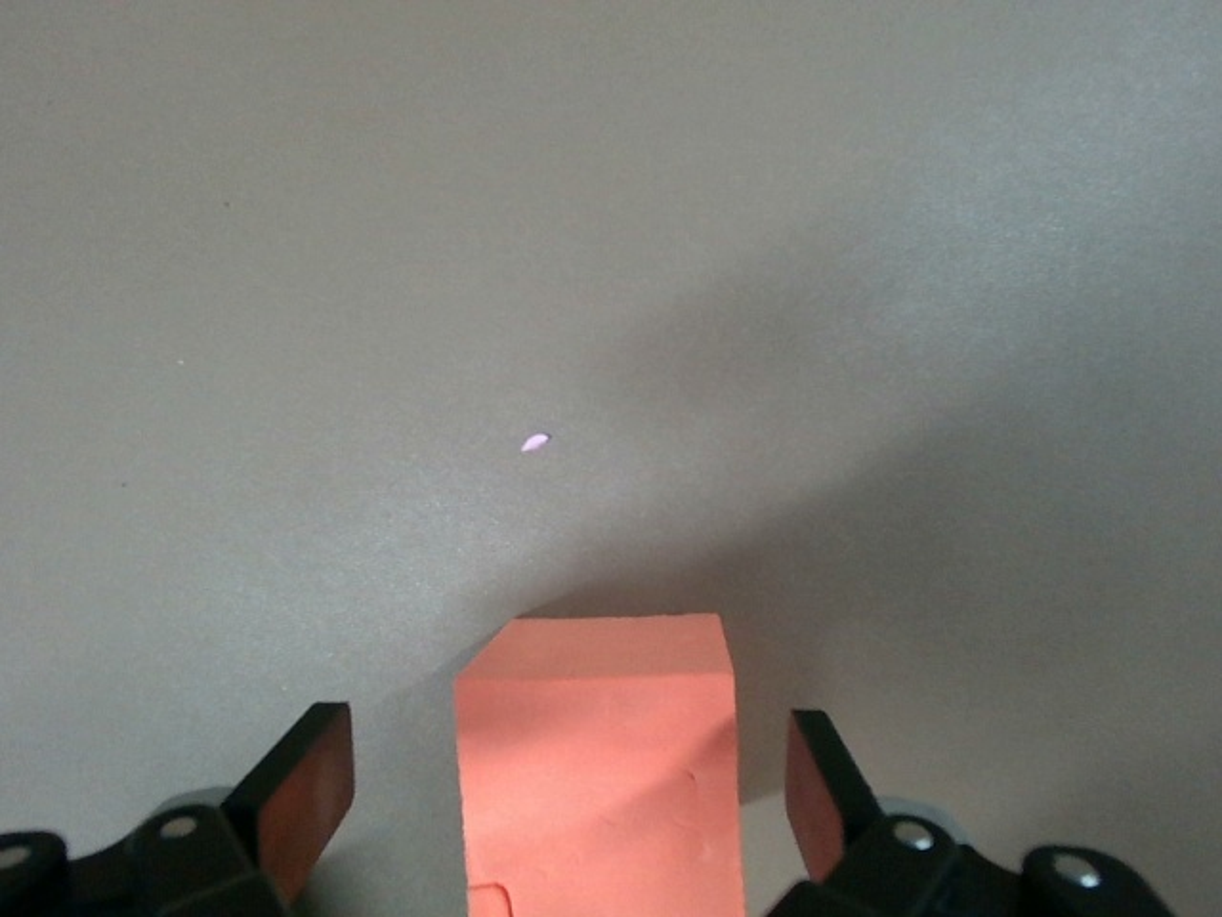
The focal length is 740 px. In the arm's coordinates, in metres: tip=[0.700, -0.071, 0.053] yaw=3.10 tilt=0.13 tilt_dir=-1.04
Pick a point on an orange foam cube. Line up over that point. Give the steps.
Orange foam cube: pixel (594, 753)
Where the gripper would land: (570, 746)
Gap right in the image ≈ 0.005 m
Gap up in the image ≈ -0.002 m
Image right, in the arm's axes = (cos(yaw), sin(yaw)) = (cos(3.10), sin(3.10)) = (-0.999, 0.042)
Image up, in the arm's axes = (-sin(yaw), cos(yaw)) = (-0.042, -0.999)
Move = gap right × image right + gap up × image up = 0.005 × (-0.999, 0.042) + (-0.002) × (-0.042, -0.999) = (-0.005, 0.002) m
New position = tip + move = (0.700, -0.071) + (-0.005, 0.002) = (0.695, -0.069) m
Length of the move = √((-0.005)² + 0.002²) = 0.005 m
Lined up to begin with (within 0.02 m)? 0.005 < 0.02, so yes
